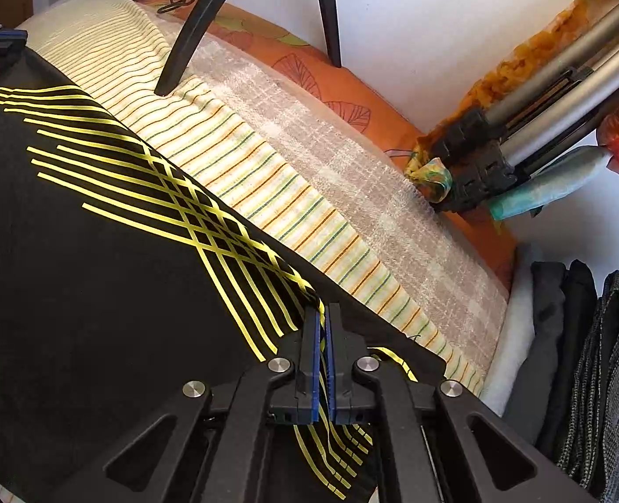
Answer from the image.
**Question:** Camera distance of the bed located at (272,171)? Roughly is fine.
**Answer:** 6 inches

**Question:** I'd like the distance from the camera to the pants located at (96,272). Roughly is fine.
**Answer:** 4 inches

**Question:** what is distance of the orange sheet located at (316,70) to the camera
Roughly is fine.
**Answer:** 8 inches

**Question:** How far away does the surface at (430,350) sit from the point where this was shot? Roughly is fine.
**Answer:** 6 inches

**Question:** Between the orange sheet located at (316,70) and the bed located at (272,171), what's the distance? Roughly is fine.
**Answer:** 5 inches

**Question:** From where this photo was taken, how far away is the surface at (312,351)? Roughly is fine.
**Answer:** 3 inches

